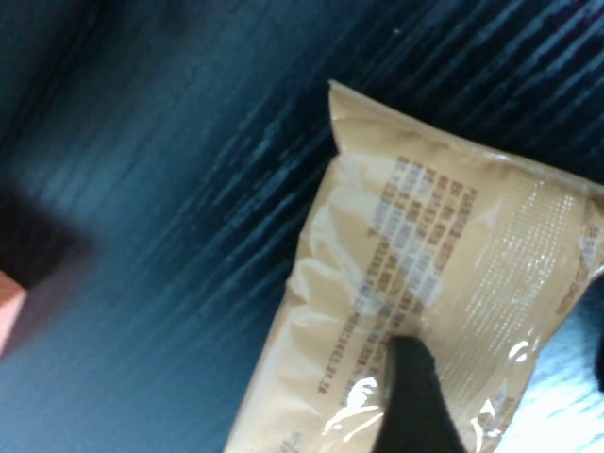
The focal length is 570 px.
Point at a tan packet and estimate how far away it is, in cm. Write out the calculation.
Position in the image: (424, 264)
Endpoints: (292, 270), (544, 343)
Apparent size = sqrt((544 - 292)^2 + (343 - 270)^2) = 262 px
Actual size ≈ 5.1 cm
Distance from the camera = focal length * actual size / apparent size = 570 * 5.1 / 262 = 11.1 cm
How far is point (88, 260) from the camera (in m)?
0.145
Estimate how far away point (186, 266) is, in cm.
13.8
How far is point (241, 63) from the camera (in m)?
0.119
